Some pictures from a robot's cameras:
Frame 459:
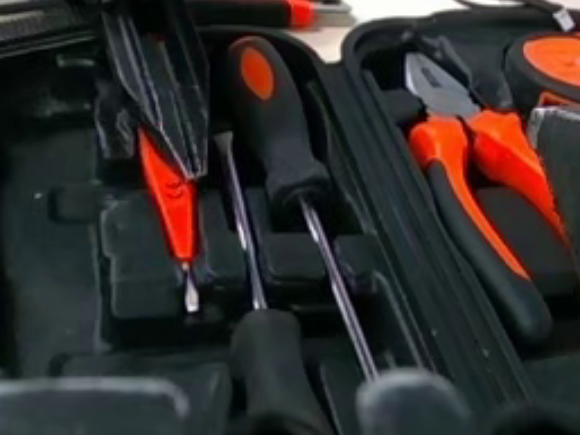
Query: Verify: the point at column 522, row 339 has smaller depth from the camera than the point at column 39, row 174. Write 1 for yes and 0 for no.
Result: 1
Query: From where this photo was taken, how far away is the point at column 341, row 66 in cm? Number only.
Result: 35.5
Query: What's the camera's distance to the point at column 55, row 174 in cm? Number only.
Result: 31.3
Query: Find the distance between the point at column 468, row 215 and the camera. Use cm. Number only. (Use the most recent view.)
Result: 29.2
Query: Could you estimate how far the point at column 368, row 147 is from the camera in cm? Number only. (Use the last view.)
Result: 31.9
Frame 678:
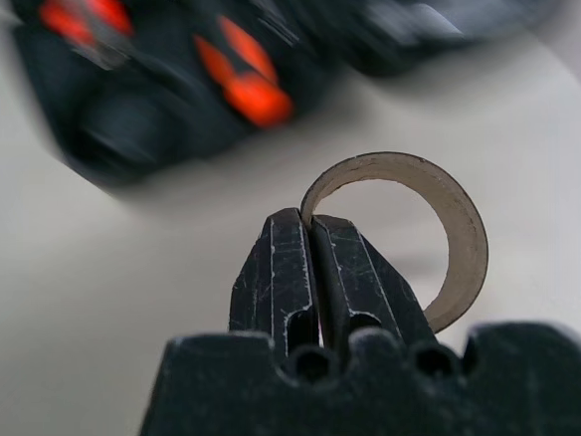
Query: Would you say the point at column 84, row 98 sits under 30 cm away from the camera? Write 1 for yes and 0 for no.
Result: 1
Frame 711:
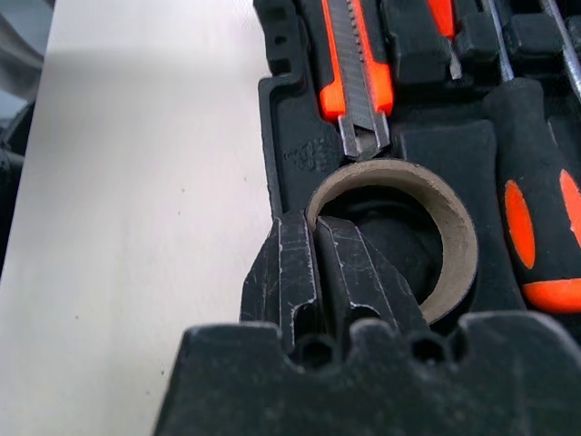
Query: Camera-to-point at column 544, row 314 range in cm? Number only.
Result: 11.9
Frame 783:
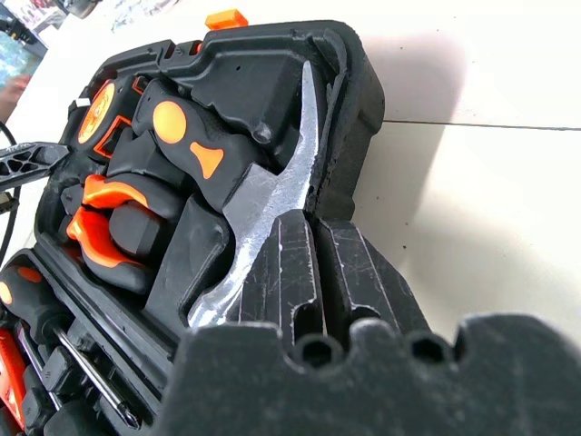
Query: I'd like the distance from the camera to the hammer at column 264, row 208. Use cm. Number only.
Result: 12.0
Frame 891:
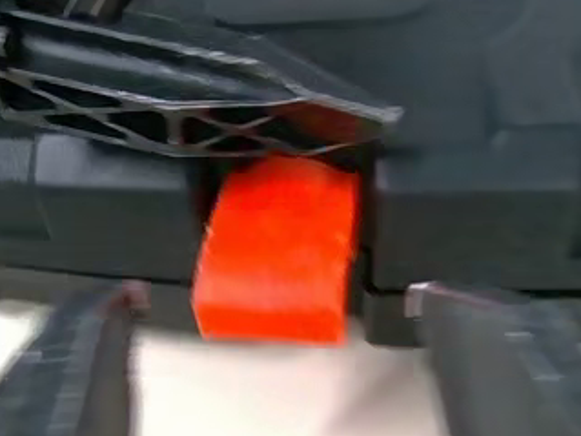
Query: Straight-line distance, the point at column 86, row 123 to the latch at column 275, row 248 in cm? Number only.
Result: 4.5
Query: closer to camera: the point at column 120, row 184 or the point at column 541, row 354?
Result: point at column 541, row 354
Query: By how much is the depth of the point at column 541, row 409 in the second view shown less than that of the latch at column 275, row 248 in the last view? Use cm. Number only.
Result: 9.3
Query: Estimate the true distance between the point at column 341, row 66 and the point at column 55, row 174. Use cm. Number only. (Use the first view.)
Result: 12.1
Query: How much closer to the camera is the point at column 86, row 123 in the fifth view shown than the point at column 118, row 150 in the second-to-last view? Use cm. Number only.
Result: 6.6
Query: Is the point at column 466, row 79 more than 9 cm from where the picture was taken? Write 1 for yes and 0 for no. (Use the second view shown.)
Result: 1
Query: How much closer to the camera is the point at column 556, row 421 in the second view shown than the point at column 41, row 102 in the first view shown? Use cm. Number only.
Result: 29.0
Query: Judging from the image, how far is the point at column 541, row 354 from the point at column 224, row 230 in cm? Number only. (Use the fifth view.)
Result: 8.1
